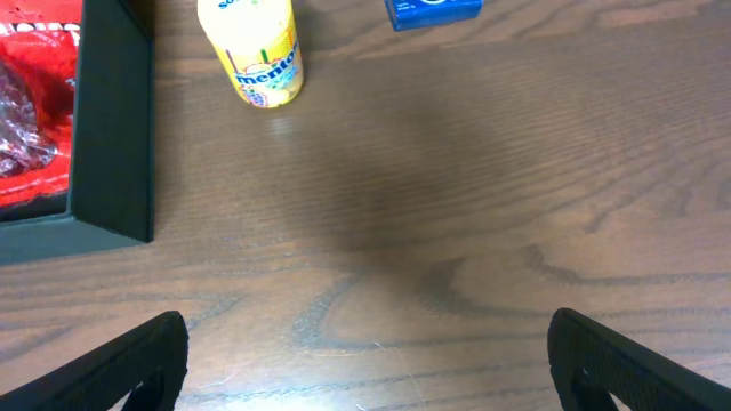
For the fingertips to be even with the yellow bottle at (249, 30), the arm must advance 16.9 cm.
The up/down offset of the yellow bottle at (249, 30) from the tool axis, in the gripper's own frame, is 7.4 cm up.
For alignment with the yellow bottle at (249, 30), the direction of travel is left.
